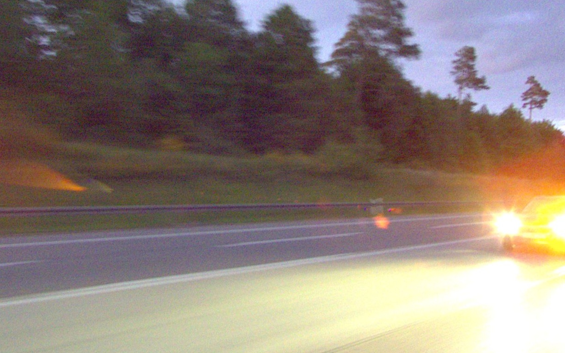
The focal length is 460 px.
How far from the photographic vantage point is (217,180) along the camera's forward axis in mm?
27122

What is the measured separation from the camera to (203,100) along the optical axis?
39.3 m

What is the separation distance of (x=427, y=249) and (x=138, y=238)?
8363 millimetres

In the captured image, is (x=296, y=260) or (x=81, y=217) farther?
(x=81, y=217)

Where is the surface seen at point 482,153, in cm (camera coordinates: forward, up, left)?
(8219, 364, -3335)

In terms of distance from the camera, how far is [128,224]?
17.6m

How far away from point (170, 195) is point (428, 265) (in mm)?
16536

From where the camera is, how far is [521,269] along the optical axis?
9.45 metres

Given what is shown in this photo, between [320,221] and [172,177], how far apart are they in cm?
854

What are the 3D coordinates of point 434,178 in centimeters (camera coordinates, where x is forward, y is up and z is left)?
(5116, -19, -1604)

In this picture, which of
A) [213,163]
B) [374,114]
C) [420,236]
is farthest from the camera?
[374,114]

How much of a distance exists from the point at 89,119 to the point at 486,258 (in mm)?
28066

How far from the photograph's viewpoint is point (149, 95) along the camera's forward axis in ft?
115

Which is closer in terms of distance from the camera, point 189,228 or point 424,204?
point 189,228

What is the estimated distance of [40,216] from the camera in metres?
17.1

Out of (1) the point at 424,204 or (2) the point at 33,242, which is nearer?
(2) the point at 33,242

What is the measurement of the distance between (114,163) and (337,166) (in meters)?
19.5

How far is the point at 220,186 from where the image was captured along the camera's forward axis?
87.4 ft

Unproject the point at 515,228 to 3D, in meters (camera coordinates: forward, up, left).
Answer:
(12.81, -1.33, -6.04)

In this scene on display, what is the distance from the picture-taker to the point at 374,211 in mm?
29234

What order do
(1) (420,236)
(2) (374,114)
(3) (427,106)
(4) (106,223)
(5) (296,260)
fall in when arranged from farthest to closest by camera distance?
(3) (427,106) > (2) (374,114) > (4) (106,223) > (1) (420,236) > (5) (296,260)

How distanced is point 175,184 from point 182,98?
1481 cm

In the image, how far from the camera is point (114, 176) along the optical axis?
22.7 m
